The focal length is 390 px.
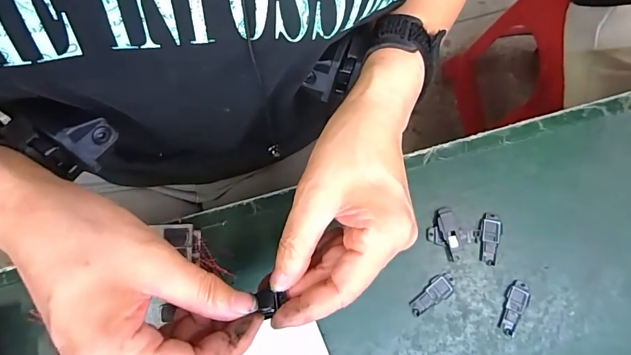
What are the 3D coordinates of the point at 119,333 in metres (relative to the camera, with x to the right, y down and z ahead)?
(-0.085, 0.068, 0.172)

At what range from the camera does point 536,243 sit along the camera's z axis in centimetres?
31.4

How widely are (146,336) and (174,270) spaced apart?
32 millimetres

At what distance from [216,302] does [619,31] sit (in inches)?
27.56

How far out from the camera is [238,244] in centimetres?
30.7

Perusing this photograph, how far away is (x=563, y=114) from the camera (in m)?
0.338

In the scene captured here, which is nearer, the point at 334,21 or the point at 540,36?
the point at 334,21

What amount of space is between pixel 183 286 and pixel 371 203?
0.104 m

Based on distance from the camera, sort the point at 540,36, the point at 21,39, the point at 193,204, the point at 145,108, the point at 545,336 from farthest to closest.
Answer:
the point at 540,36 > the point at 193,204 > the point at 545,336 > the point at 145,108 > the point at 21,39

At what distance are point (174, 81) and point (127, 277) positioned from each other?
0.359 ft

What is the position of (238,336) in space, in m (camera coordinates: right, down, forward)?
(-0.040, 0.082, 0.204)

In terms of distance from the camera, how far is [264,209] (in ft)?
1.027

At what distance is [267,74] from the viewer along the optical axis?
23.3cm

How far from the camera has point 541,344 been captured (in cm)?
29.6

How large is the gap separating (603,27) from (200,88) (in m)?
0.628

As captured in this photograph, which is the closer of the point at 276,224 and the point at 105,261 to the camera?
the point at 105,261

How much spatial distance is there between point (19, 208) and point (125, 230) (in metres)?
0.046

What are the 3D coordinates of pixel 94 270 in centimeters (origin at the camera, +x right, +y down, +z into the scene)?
(-9.9, 4.1, 17.6)

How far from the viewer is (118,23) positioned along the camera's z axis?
0.183 m

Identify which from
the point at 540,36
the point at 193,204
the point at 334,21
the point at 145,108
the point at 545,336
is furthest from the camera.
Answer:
the point at 540,36

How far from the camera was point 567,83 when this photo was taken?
65.0 centimetres

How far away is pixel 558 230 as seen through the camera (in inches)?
12.59

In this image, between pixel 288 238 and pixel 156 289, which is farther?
pixel 288 238
